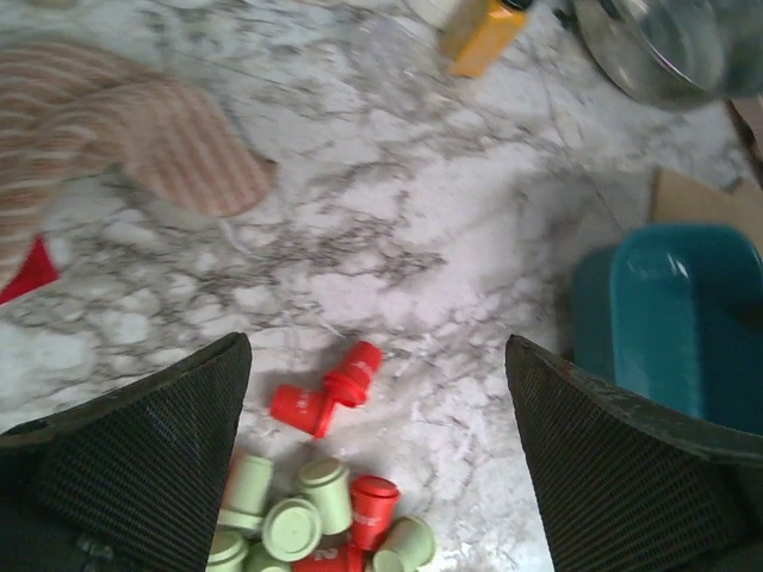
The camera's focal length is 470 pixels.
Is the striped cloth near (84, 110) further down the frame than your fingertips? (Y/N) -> N.
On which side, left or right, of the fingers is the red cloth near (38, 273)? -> From what I can see, left.
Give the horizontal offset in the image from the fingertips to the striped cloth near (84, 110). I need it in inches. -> That's 6.1in to the left.
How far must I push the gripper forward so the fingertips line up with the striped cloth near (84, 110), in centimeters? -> Approx. 15.4cm.
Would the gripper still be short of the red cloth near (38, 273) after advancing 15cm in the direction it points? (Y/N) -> N
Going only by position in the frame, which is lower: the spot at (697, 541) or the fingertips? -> The spot at (697, 541) is lower in the frame.
